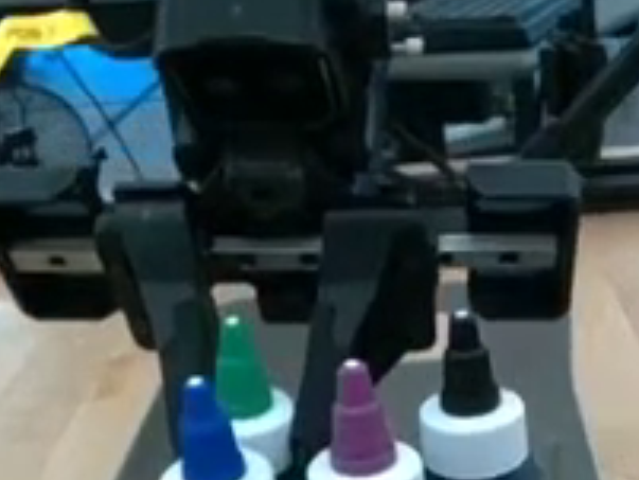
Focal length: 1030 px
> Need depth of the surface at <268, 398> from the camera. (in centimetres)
Approximately 27.4 centimetres.
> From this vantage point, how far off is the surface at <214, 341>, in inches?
Approximately 11.6 inches.
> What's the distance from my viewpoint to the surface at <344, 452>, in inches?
Approximately 9.3 inches.
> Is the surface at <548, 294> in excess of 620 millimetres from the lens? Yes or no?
No.
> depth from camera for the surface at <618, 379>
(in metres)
Approximately 0.476 metres.
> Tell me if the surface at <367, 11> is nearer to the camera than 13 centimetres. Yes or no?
No.
